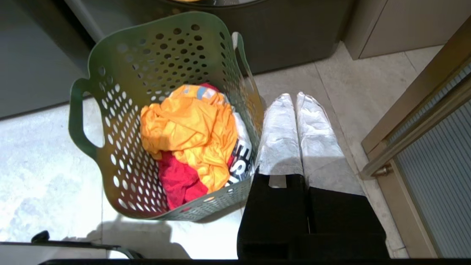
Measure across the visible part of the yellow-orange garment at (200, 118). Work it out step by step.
True span ≈ 19.3 cm
Edge pixels: (176, 158), (217, 92)
Apparent span = √((217 − 176)² + (158 − 92)²) = 78 px
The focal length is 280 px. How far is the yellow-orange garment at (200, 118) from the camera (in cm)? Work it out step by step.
Distance from the camera = focal length × true span ÷ apparent span = 280 × 19.3 ÷ 78 = 69.3 cm
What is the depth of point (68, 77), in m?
0.723
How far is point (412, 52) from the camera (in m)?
0.967
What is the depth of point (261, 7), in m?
0.650
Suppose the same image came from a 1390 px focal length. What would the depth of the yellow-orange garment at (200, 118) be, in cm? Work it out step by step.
Distance from the camera = focal length × true span ÷ apparent span = 1390 × 19.3 ÷ 78 = 343.9 cm
